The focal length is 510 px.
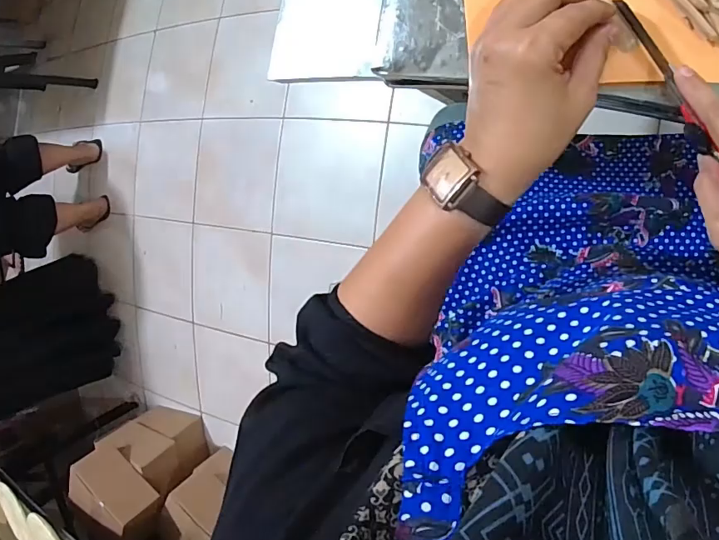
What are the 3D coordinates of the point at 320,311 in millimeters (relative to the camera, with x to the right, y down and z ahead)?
(-27, 27, 351)

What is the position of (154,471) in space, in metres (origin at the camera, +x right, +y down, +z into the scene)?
(-0.635, 0.539, 1.323)

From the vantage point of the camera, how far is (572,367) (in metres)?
0.19

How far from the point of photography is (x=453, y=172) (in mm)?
285

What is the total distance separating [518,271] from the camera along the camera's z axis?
0.51 m

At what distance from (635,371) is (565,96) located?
0.15 meters

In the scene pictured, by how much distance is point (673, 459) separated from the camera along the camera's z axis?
16.6 centimetres

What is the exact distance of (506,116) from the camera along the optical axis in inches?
10.19

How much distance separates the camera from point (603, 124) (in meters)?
0.58

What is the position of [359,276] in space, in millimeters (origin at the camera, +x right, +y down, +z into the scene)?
(0, 4, 338)

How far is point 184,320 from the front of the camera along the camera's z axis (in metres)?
1.57

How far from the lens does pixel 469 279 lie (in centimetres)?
53.9

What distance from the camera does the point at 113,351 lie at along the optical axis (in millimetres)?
1704
